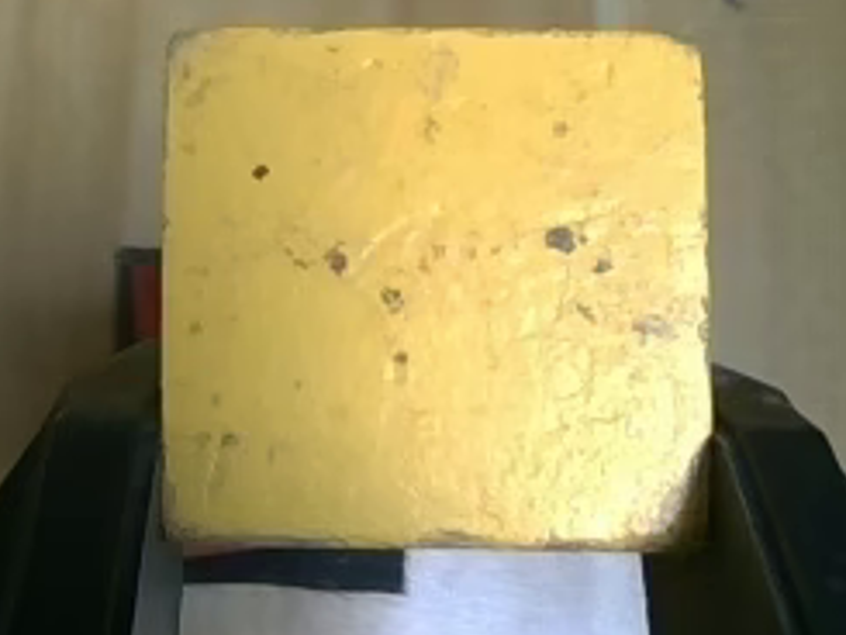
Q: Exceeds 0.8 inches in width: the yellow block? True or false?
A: true
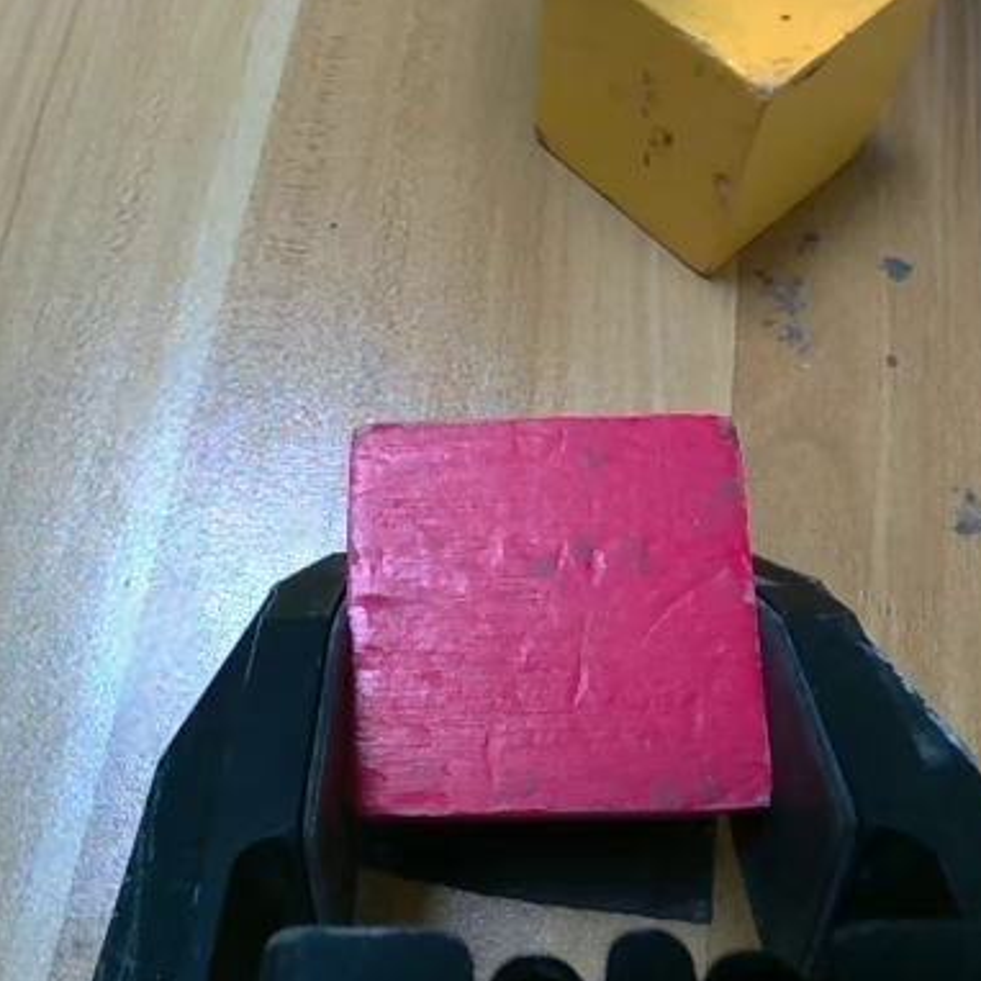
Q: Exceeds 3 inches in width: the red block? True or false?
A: false
